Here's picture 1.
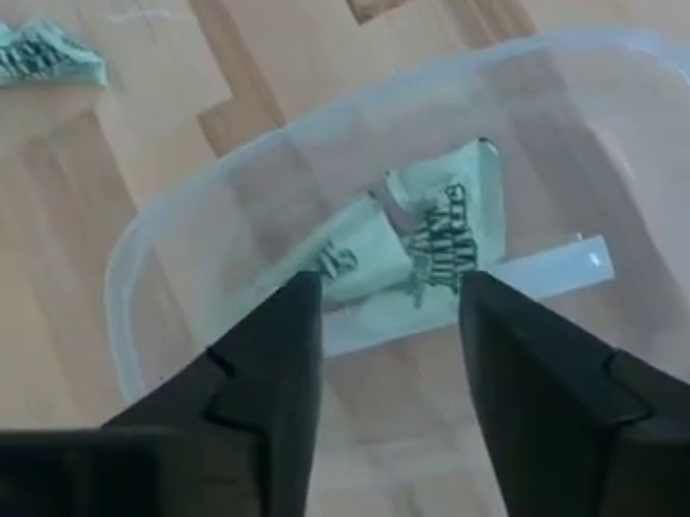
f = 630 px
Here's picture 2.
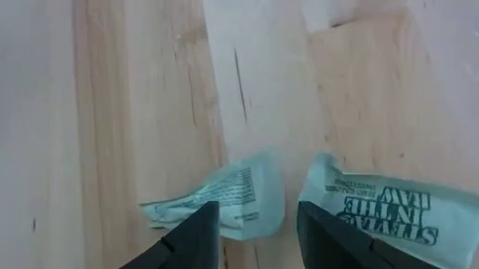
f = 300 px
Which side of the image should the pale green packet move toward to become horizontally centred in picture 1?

right

